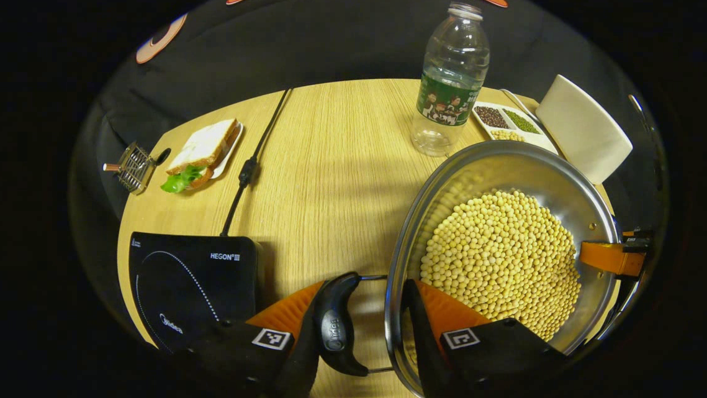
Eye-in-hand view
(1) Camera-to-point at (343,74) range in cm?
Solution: Approximately 33.5cm.
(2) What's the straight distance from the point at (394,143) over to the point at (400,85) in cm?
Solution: 18.2cm
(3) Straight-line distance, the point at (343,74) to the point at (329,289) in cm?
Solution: Around 42.1cm.
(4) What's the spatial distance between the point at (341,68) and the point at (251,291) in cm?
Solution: My estimate is 43.1cm.
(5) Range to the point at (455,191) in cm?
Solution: 15.3cm.
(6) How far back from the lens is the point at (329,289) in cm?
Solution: About 11.5cm from the camera.
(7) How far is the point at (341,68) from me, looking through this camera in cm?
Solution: Depth: 32.1cm.
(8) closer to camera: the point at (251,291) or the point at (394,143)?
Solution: It looks like the point at (251,291) is nearer.
